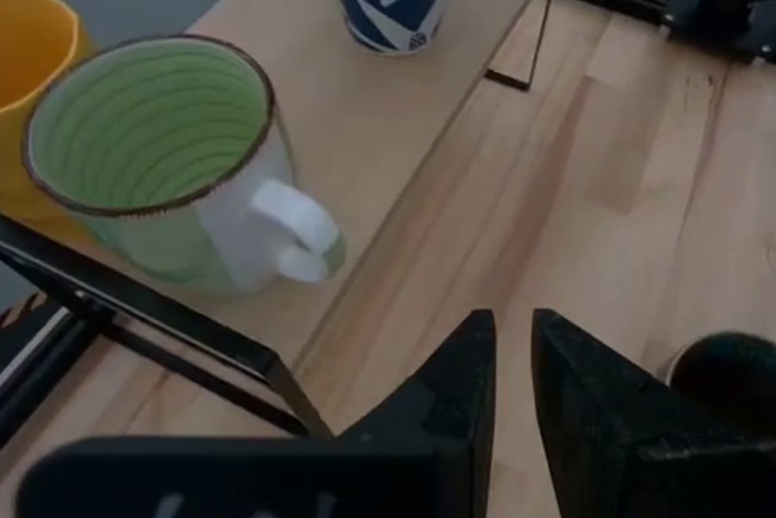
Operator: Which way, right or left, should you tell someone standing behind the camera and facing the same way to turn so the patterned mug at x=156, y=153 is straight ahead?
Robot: left
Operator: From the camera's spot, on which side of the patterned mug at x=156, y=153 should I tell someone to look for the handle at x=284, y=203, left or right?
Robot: right
